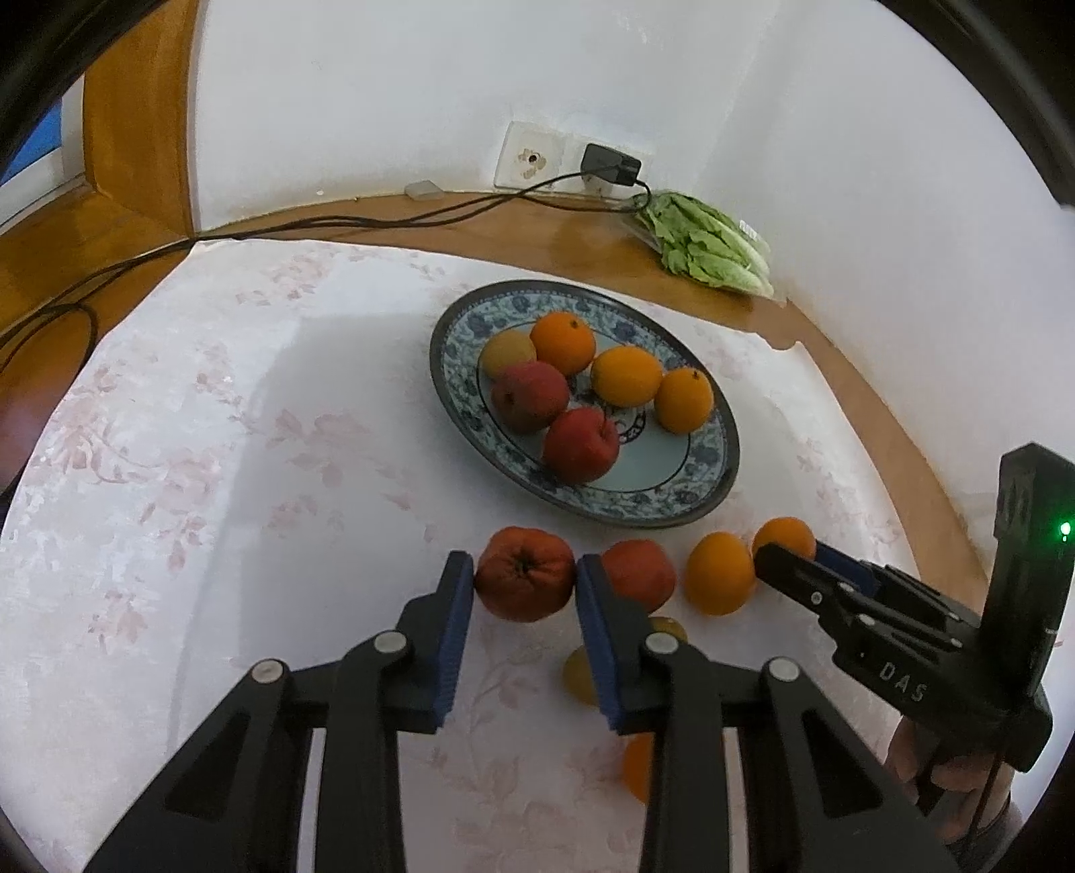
**Question:** If the camera fired its flash, would the plugged-in charger catch less of that light than the yellow fruit at <625, 374>?
**Answer:** Yes

**Question:** Flicking between left and right images of a stereo camera here, which would appear to jump less: the plugged-in charger or the yellow fruit at <625, 374>?
**Answer:** The plugged-in charger

**Question:** If a gradient fades the image to black at its top edge, which of the yellow fruit at <625, 374> or the plugged-in charger would be dimmed more?
**Answer:** The plugged-in charger

